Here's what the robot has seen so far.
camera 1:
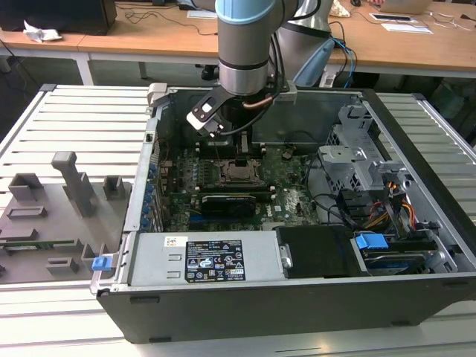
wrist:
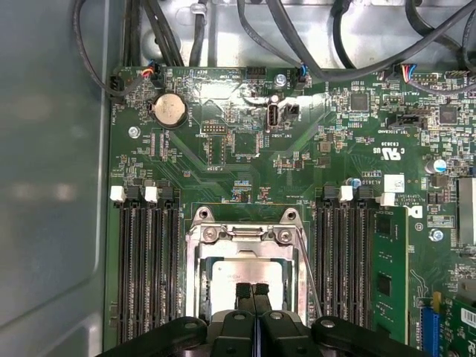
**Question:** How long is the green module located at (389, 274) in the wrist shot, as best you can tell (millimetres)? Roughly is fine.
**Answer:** 67

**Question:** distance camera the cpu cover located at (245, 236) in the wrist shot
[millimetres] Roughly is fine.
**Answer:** 182

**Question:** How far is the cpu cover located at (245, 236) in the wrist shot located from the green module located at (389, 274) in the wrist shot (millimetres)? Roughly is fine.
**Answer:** 85

